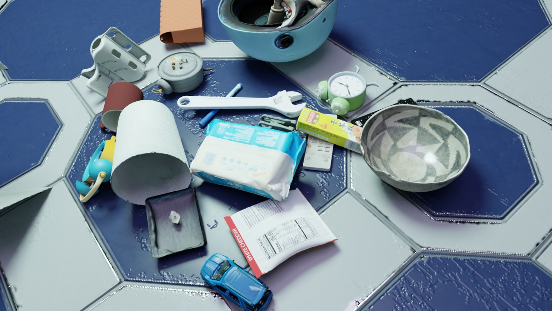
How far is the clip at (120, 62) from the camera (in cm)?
89.7
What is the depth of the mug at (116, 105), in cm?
84.1
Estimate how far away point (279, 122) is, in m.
0.790
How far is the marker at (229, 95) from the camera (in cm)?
85.8
